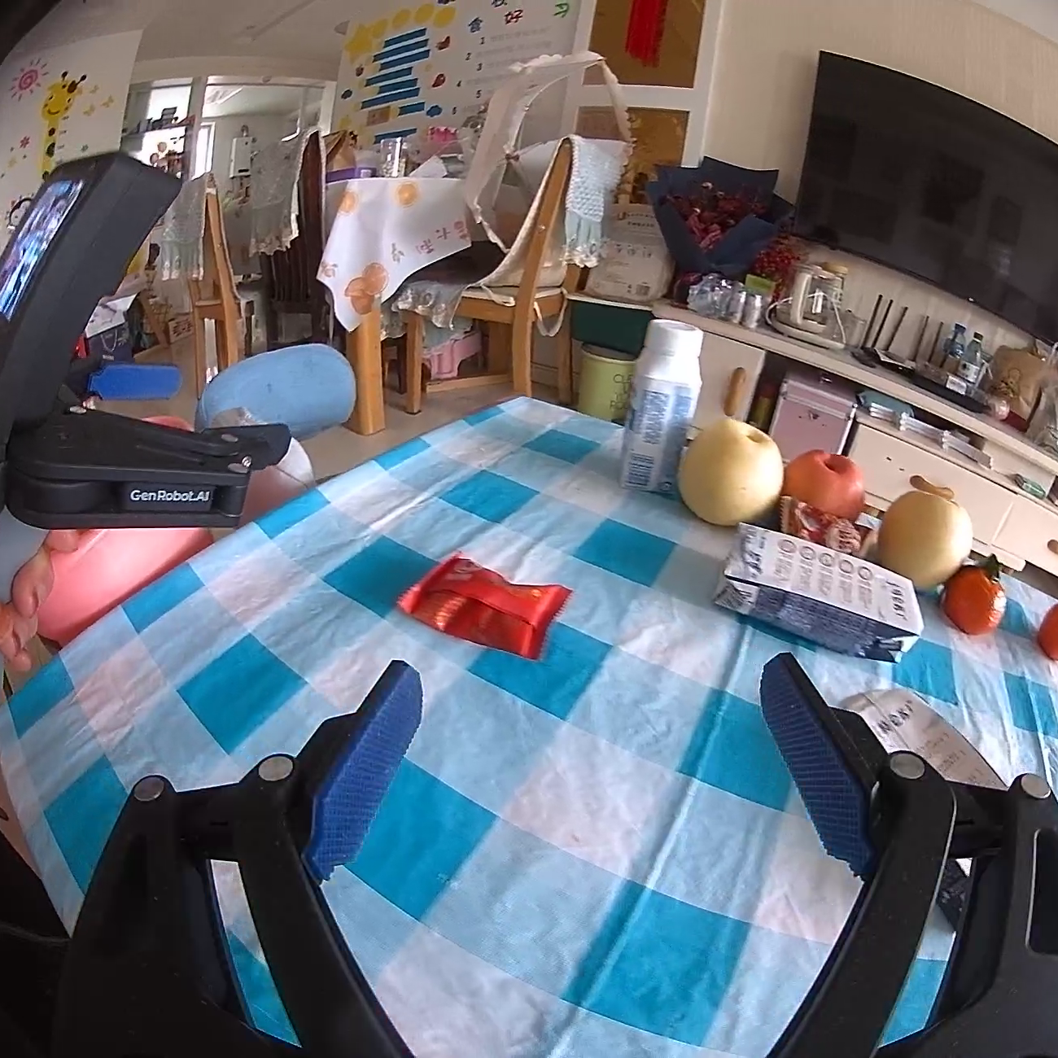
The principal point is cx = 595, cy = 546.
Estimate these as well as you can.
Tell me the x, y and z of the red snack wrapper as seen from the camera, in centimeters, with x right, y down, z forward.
(-5.3, 3.8, 24.6)

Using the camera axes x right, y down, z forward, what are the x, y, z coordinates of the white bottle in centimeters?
(5.5, -8.6, 36.6)

